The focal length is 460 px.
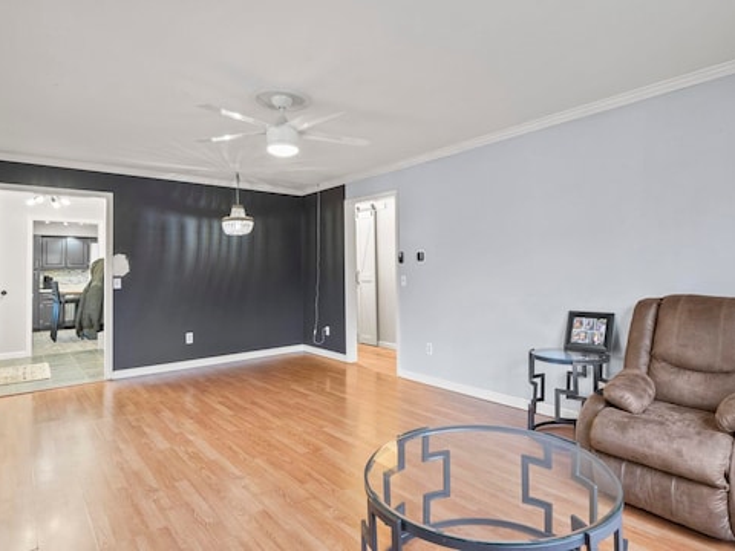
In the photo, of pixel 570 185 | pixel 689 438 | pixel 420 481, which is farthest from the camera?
pixel 570 185

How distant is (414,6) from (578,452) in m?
2.14

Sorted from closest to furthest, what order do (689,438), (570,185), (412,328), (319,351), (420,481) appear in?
1. (689,438)
2. (420,481)
3. (570,185)
4. (412,328)
5. (319,351)

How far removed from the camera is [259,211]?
255 inches

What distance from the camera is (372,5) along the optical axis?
6.95 ft

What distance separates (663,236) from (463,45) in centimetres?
185

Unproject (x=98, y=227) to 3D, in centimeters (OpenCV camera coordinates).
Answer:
(-503, -91, 907)

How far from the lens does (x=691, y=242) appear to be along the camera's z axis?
9.28ft

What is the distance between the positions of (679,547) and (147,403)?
13.7 ft

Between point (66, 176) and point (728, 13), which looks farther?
point (66, 176)

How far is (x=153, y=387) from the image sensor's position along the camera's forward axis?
16.3ft

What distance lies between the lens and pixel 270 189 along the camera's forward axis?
6535 millimetres

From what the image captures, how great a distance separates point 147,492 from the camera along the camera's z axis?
8.59 ft

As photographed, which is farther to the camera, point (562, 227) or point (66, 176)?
point (66, 176)

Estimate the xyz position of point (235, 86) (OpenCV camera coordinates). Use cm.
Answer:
(-84, -122, 303)

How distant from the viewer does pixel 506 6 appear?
2.10 metres

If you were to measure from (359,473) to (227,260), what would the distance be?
4.11 meters

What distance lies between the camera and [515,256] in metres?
3.92

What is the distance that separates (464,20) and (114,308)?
15.9 ft

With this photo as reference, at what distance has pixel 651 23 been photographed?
2.20m

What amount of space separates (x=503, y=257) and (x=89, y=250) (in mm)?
9091

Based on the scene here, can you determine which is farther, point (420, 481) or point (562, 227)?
point (562, 227)

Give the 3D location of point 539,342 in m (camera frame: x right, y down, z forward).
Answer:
(1.44, 0.55, 3.71)
